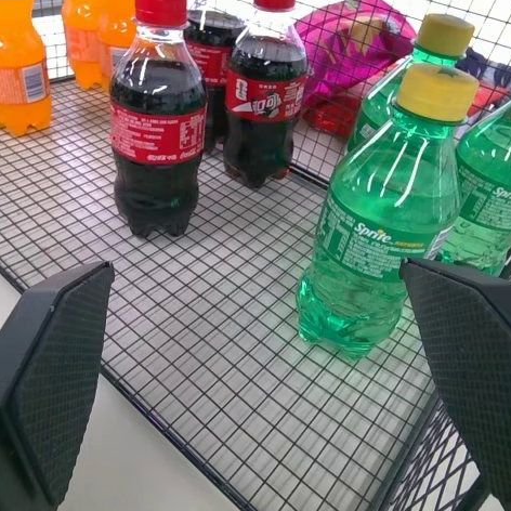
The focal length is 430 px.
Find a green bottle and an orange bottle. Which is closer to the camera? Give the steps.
Green bottle: at (390, 210), depth ≈ 19.0 cm
Orange bottle: at (2, 40), depth ≈ 34.3 cm
Compare the depths: 19.0 < 34.3
Closer: green bottle
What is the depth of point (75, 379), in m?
0.077
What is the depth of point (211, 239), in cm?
33.7
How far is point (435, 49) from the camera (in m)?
0.244
